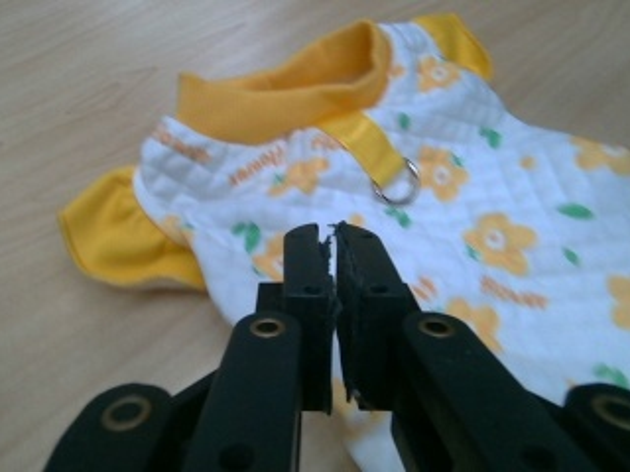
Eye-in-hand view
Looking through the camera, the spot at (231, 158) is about 19.1 cm away.
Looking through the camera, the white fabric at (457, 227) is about 19.6 cm away.
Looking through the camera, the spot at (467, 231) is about 19.4 cm away.
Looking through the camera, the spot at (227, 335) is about 17.2 cm away.
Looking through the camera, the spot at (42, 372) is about 15.8 cm away.
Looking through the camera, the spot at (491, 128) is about 23.1 cm away.
